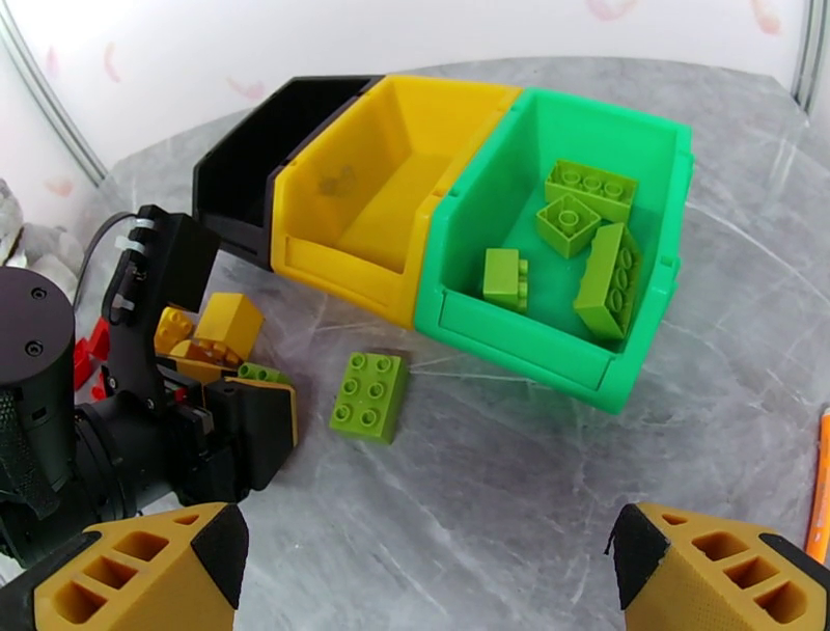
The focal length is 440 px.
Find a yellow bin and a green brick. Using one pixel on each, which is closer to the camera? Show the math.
Yellow bin: at (358, 195), depth ≈ 33.2 cm
Green brick: at (367, 406), depth ≈ 23.6 cm
Compare the depths: 23.6 < 33.2
Closer: green brick
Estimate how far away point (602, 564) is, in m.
0.180
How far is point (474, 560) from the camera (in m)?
0.197
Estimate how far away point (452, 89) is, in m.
0.294
